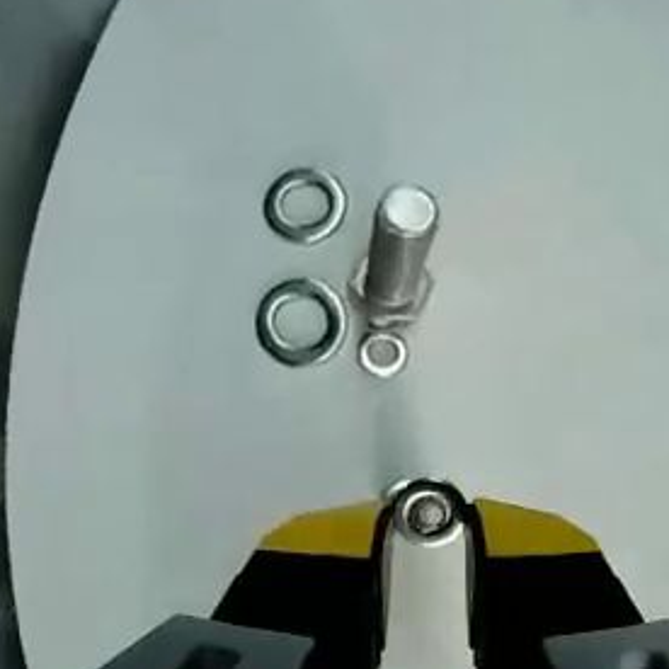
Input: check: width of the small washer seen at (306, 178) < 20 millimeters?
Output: no
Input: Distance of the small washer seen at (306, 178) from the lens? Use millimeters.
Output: 225 millimeters
